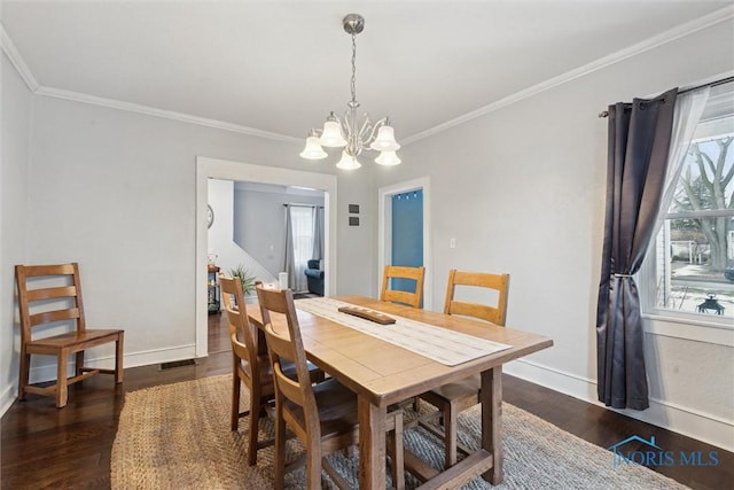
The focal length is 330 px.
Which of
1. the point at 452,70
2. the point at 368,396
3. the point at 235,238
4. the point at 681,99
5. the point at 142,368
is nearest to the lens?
the point at 368,396

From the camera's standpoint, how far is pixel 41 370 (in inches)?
106

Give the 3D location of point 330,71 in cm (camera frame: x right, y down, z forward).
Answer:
(-26, -127, 244)

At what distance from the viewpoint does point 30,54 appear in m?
2.22

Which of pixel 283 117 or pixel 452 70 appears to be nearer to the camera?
pixel 452 70

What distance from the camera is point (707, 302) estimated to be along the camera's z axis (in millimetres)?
1977

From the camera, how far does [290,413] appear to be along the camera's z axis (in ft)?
4.57

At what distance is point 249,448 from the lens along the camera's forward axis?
1.69 meters

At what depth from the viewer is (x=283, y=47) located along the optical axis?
7.02 ft

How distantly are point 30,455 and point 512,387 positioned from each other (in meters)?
3.07

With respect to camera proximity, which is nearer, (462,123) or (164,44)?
(164,44)

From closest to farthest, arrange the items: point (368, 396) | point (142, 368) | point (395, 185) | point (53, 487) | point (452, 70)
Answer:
point (368, 396)
point (53, 487)
point (452, 70)
point (142, 368)
point (395, 185)

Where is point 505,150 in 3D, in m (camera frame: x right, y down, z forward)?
(1.23, -0.84, 2.97)

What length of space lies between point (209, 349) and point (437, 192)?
3019mm

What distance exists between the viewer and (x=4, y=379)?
2246mm

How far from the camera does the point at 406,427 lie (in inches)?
64.1

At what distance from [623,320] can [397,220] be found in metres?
2.88

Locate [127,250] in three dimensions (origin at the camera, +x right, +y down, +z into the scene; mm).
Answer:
(-2189, 52, 3047)

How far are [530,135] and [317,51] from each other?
5.99ft

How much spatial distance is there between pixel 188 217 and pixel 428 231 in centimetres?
251

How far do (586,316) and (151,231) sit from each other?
3758 mm

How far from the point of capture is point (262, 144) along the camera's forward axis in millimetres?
3748

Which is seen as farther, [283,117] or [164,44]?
[283,117]
